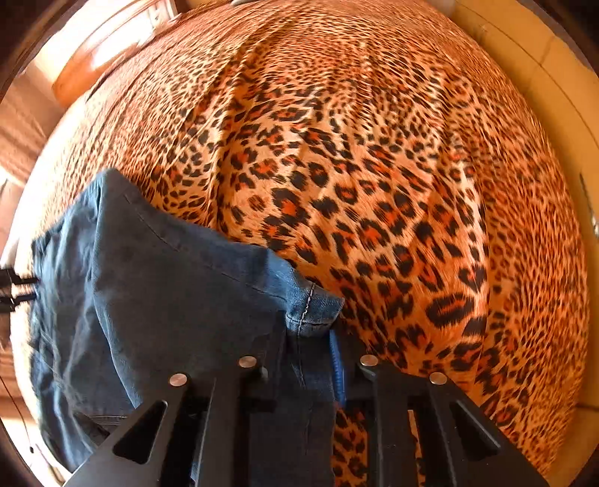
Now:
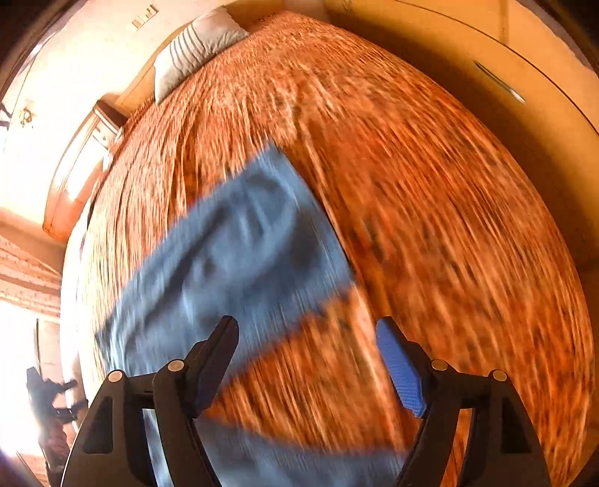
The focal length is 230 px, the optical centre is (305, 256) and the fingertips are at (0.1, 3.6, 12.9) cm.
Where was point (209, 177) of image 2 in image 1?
[280, 97]
